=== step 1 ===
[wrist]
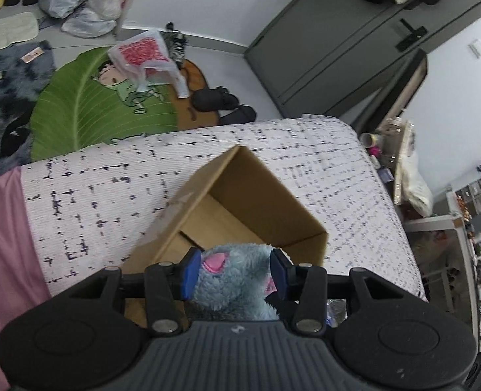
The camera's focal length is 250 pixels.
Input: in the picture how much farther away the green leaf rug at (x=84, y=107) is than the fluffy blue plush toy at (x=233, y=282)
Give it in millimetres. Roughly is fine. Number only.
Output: 544
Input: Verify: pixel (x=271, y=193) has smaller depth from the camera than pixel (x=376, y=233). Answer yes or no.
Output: Yes
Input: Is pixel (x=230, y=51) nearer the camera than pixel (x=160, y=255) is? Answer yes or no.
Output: No
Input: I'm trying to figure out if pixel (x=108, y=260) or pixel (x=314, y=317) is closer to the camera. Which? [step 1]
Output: pixel (x=314, y=317)
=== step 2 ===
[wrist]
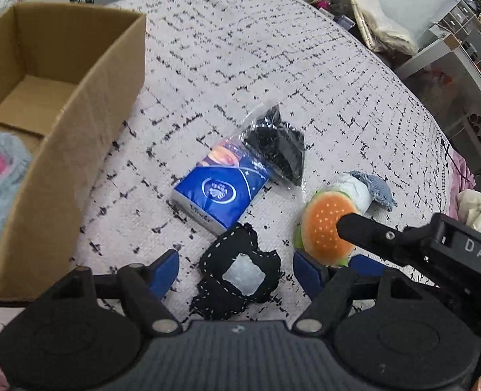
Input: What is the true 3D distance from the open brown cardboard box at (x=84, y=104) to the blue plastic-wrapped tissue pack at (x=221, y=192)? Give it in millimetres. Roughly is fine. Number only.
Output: 108
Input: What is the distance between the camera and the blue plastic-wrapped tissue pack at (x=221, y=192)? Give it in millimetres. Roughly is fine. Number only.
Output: 174
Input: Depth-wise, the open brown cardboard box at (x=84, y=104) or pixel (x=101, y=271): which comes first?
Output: open brown cardboard box at (x=84, y=104)
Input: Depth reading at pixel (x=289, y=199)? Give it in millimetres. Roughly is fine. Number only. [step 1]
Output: 268
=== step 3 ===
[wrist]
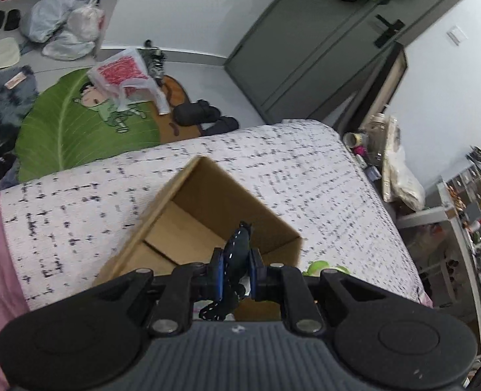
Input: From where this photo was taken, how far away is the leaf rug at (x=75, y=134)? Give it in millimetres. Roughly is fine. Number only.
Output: 695
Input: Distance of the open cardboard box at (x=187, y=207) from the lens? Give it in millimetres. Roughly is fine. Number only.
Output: 297
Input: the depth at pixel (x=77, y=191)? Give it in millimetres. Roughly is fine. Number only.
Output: 228
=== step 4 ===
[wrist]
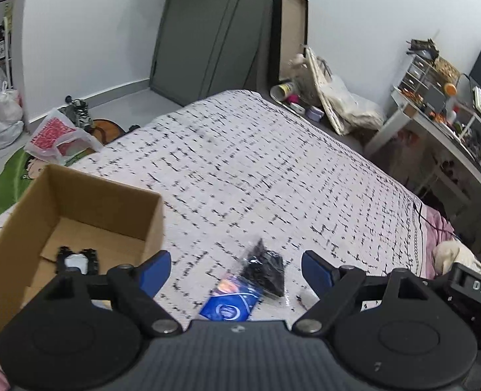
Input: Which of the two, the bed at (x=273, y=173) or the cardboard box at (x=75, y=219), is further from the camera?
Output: bed
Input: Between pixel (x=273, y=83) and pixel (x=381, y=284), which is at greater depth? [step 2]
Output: pixel (x=273, y=83)
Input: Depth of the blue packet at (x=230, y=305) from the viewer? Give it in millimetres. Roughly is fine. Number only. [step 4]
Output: 250
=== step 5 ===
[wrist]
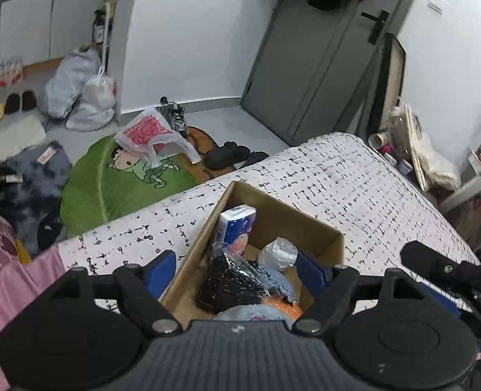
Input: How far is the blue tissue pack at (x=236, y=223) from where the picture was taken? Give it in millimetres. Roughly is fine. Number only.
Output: 258
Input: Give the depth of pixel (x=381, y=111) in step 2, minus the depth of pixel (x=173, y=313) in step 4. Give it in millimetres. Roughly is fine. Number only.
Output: 108
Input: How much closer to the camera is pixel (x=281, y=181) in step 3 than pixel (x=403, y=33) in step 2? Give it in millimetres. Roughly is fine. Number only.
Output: 93
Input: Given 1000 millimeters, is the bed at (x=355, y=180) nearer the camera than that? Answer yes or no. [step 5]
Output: Yes
